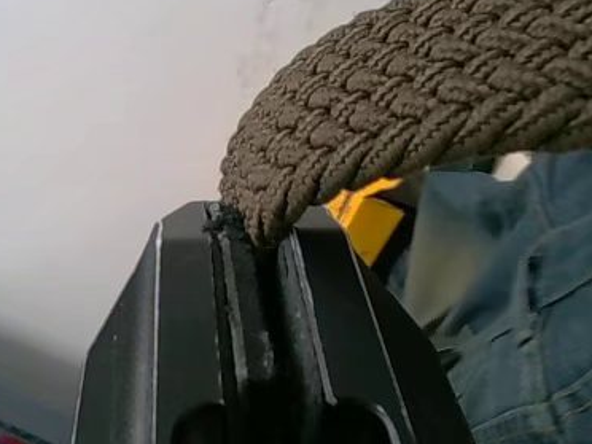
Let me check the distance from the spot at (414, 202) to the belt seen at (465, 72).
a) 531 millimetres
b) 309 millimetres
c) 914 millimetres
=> a
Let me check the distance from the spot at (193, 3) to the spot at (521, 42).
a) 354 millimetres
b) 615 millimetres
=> b
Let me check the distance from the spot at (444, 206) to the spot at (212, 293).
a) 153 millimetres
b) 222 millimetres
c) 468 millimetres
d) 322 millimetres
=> c
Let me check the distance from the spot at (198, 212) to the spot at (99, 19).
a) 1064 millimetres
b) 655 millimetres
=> b
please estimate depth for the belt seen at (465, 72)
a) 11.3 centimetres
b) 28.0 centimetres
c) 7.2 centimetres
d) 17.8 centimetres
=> c
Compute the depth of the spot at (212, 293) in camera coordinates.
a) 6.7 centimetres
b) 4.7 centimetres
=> a
